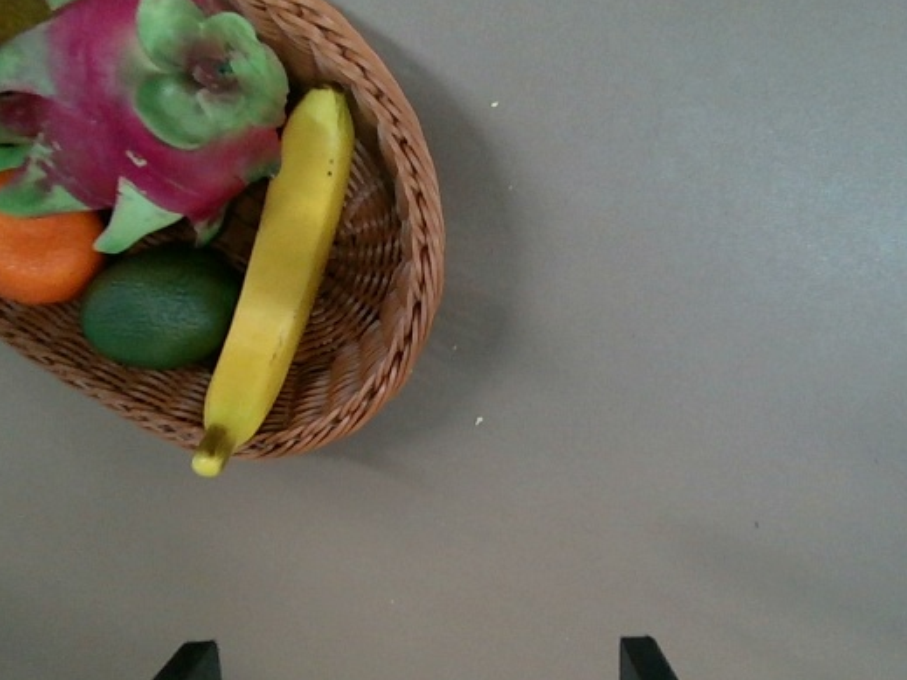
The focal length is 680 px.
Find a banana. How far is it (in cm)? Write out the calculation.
Location: (304, 200)
Edges: (226, 462), (336, 90)
Apparent size = √((336 − 226)² + (462 − 90)²) = 388 px
Physical size ≈ 18.5 cm
Distance = focal length × physical size ÷ apparent size = 680 × 18.5 ÷ 388 = 32.4 cm
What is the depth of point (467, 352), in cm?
40.3
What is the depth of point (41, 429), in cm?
47.6
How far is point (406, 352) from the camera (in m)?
0.335
